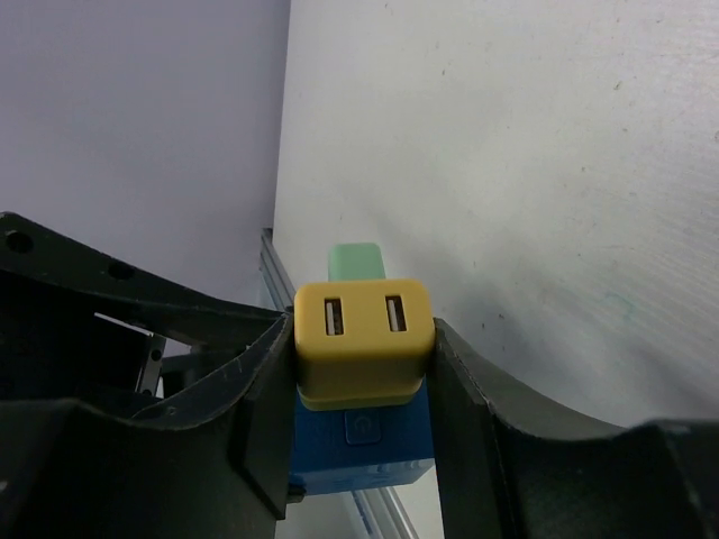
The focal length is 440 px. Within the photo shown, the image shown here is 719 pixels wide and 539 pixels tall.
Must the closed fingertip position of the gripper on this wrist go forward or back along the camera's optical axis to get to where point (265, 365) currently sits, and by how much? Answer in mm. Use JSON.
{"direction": "back", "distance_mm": 48}

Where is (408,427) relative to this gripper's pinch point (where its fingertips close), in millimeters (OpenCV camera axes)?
(15, 35, 4)

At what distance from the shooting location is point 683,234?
140mm

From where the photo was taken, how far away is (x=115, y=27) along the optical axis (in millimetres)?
510

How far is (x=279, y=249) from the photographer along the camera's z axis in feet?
2.119

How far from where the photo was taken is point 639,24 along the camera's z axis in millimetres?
150

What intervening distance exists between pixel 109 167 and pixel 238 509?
620 millimetres

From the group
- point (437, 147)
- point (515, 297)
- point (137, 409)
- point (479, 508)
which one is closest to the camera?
point (479, 508)

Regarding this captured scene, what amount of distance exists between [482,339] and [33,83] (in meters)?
0.584

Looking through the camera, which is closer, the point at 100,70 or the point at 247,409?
the point at 247,409

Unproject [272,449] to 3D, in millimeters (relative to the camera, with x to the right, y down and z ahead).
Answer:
(-22, 40, 103)

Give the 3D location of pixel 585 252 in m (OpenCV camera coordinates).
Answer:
(0.086, -0.010, 0.174)

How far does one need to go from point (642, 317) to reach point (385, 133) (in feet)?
0.736

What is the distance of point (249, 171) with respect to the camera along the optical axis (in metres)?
0.650

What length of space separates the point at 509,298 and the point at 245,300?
0.615 metres

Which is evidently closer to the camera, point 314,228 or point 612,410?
point 612,410

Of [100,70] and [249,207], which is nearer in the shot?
[100,70]

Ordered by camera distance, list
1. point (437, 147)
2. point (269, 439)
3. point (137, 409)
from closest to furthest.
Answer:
point (269, 439), point (137, 409), point (437, 147)

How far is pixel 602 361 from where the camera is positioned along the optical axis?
169 mm

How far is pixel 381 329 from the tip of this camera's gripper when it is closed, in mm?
25

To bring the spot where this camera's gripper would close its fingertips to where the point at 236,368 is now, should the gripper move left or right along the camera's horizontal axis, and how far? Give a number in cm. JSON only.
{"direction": "left", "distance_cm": 2.8}

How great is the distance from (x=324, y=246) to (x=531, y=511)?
1.365ft

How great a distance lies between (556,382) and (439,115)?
164 mm

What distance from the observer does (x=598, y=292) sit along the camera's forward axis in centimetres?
17.0

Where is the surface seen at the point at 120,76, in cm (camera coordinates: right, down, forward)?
(-30.3, -24.4, 53.5)

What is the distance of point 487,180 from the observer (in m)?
0.226

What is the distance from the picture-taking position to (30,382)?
0.159 m
